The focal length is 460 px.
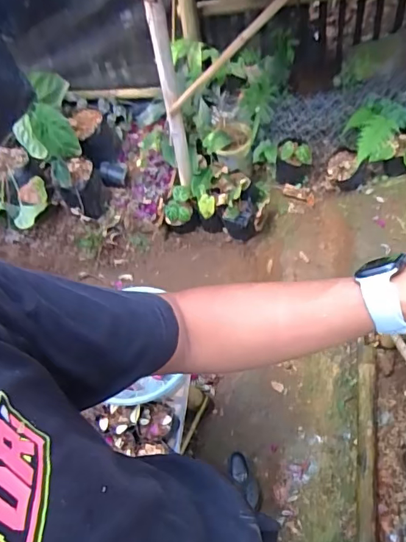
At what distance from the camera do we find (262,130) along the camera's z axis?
2.453 metres

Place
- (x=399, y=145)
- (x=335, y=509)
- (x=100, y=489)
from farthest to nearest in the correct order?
(x=399, y=145), (x=335, y=509), (x=100, y=489)

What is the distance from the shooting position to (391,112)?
2.179 m

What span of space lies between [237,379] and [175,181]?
108.6 cm

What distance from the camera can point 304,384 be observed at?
6.129 ft

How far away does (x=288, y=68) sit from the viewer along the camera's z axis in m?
2.388

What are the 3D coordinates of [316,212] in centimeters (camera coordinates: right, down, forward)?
(56.5, -25.3, 229.2)

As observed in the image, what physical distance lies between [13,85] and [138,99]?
87.55 inches

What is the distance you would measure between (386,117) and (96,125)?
54.82 inches

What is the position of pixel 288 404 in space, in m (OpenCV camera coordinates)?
(0.367, 0.578, 1.844)

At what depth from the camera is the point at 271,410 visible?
6.066 ft

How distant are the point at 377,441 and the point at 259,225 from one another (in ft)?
4.211

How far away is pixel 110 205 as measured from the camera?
257.3 cm

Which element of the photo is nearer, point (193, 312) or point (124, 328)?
point (124, 328)

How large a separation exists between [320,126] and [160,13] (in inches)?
34.01

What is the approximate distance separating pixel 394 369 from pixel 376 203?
91.8cm

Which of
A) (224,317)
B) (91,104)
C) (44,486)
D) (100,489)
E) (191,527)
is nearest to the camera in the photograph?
(44,486)

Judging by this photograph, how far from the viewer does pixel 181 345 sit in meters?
0.439

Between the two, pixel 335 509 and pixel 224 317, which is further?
pixel 335 509

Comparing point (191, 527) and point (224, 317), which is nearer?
point (191, 527)

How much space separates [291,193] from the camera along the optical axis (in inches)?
90.35

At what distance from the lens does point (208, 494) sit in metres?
0.433

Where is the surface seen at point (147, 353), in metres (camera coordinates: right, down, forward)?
(-0.044, 0.072, 0.384)
